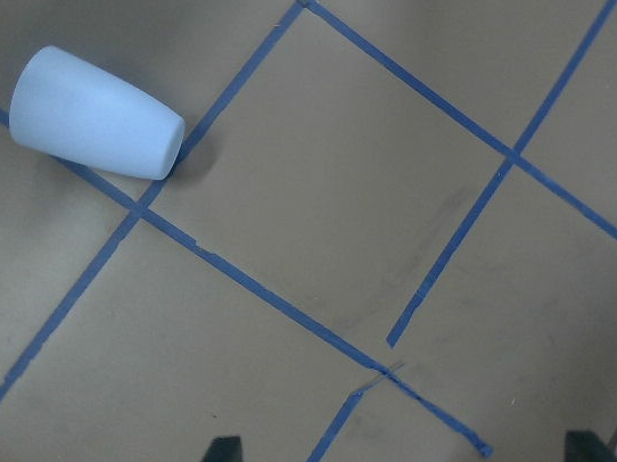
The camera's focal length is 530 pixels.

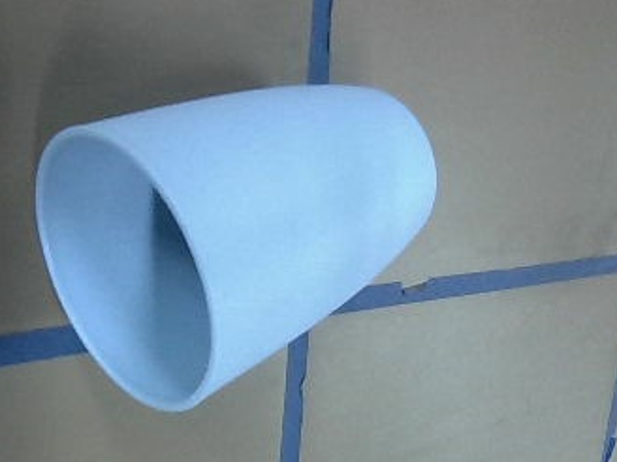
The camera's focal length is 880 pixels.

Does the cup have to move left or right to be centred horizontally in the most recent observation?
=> right
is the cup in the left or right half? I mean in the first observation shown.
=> left
